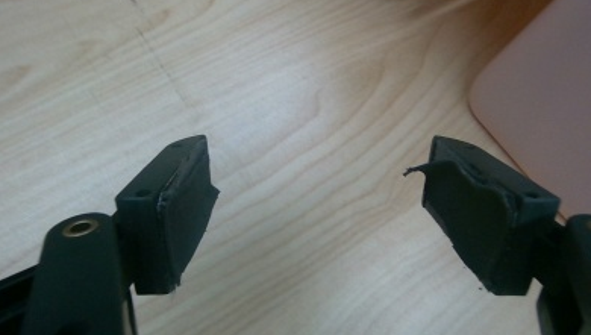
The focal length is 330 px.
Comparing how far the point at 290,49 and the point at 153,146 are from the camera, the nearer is the point at 153,146.
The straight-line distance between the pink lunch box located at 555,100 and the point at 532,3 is 143 millimetres.
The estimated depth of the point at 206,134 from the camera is 180 millimetres.
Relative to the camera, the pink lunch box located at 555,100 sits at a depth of 154 millimetres.
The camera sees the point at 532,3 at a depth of 247 millimetres.
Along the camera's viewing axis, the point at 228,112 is 186 millimetres out.
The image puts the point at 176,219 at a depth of 78 millimetres.
